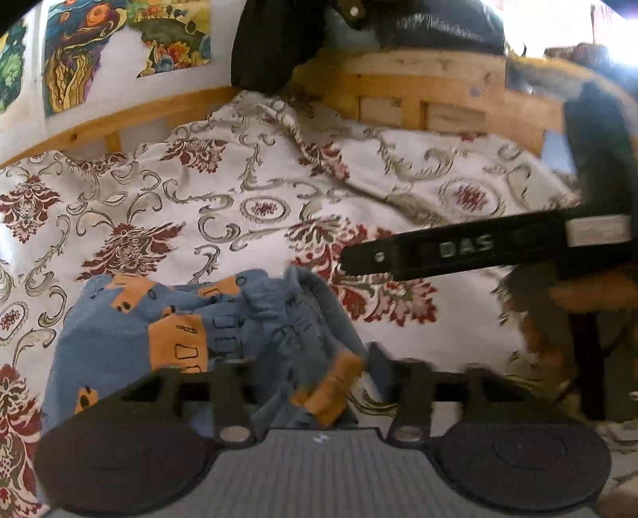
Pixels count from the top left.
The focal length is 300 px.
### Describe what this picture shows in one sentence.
A black gripper is in front of a crumpled blue garment with orange patterns on a bed with a floral bedspread, while a hand holds another black device on the right.

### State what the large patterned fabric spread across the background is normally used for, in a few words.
Covering a bed

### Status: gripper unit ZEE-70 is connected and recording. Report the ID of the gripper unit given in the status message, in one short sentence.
The gripper unit is ZEE-70.

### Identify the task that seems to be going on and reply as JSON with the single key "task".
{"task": "handling a crumpled blue garment on a bed with grippers"}

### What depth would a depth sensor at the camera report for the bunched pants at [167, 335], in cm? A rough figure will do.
16

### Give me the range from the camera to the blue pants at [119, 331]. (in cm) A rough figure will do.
15

